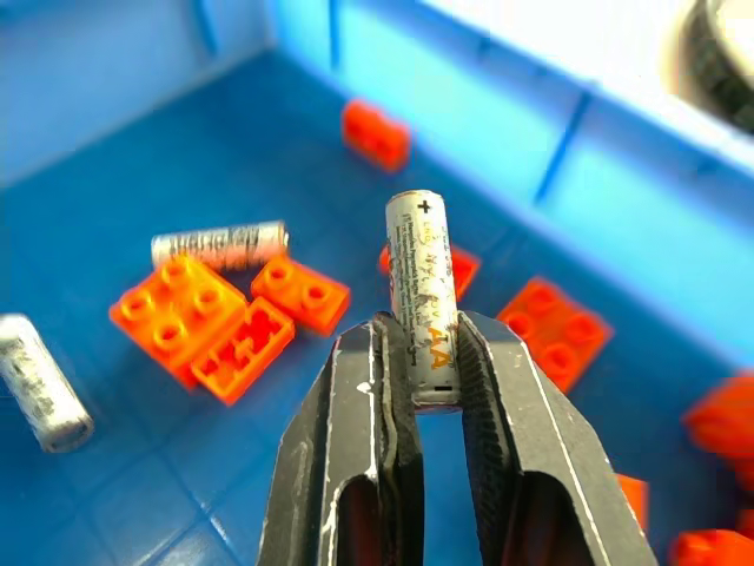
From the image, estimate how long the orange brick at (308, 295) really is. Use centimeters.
approximately 3.1 cm

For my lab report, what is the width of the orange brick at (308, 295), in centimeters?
approximately 1.7 cm

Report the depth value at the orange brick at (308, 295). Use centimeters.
approximately 15.6 cm

